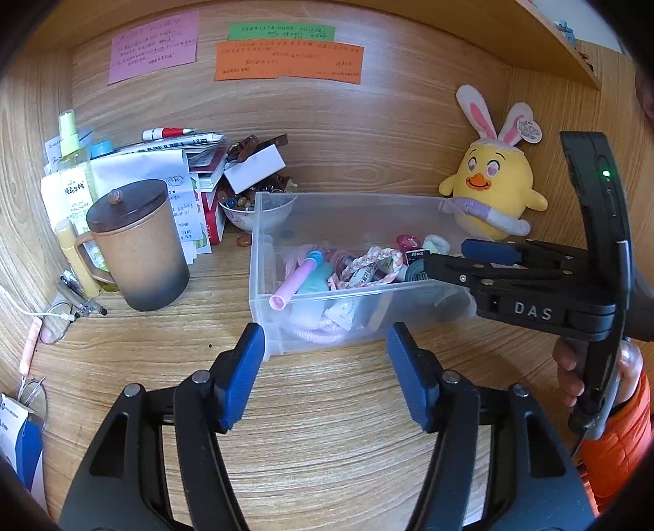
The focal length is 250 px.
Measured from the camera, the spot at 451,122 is 36 centimeters away.
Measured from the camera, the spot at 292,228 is 30 centimeters away.
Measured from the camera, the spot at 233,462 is 12 centimeters away.
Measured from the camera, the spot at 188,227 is 27 centimeters away.
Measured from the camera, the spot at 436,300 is 19 centimeters away.
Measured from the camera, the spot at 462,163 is 38 centimeters away.
